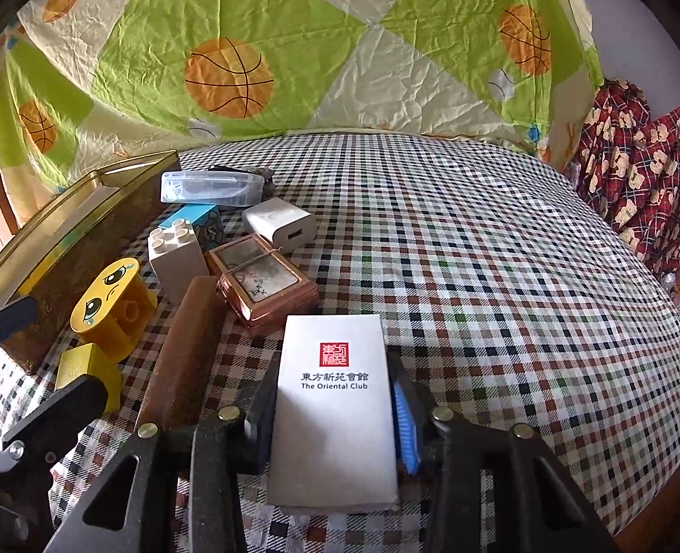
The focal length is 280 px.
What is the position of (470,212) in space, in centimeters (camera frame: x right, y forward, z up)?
(12.5, 24.3, 6.2)

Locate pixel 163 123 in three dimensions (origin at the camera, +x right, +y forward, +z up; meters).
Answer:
(-0.325, 0.390, 0.289)

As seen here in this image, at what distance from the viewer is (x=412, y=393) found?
86 millimetres

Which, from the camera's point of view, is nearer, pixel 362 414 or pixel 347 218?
pixel 362 414

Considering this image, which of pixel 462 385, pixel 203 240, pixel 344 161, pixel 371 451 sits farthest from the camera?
pixel 344 161

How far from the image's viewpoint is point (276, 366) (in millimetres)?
101

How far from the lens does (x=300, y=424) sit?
0.080 m

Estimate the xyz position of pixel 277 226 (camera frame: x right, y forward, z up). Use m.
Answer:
(-0.040, 0.179, 0.033)

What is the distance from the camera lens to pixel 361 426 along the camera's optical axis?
0.080 m

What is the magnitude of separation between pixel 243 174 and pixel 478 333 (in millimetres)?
187

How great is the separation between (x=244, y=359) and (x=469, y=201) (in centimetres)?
25.6

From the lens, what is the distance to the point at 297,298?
0.140 meters

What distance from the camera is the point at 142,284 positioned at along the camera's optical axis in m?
0.138

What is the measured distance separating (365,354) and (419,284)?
0.082 m

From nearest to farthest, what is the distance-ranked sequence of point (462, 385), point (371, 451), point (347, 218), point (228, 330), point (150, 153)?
point (371, 451), point (462, 385), point (228, 330), point (347, 218), point (150, 153)

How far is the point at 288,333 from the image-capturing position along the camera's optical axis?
108mm

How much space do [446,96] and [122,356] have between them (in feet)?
1.791

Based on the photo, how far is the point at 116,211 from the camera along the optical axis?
18.6cm

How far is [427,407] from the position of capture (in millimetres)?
79

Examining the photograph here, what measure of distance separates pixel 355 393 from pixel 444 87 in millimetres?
500

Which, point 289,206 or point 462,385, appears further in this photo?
point 289,206

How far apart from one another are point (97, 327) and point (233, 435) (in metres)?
0.103

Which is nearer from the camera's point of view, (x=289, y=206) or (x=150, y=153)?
(x=289, y=206)
